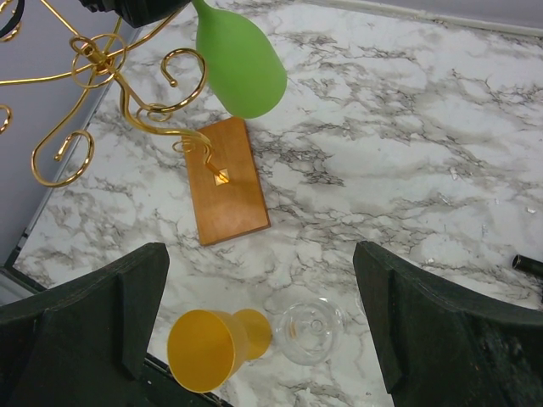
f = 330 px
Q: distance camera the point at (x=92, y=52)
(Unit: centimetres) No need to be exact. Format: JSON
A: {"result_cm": 28}
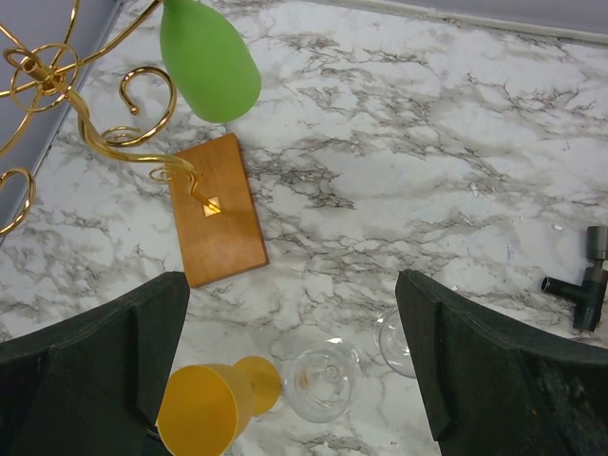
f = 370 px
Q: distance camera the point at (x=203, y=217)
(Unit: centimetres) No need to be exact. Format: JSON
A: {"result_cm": 55}
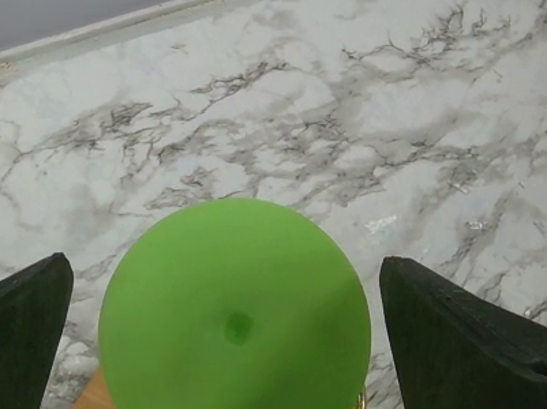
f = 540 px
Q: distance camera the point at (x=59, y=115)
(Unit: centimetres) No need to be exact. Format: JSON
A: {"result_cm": 50}
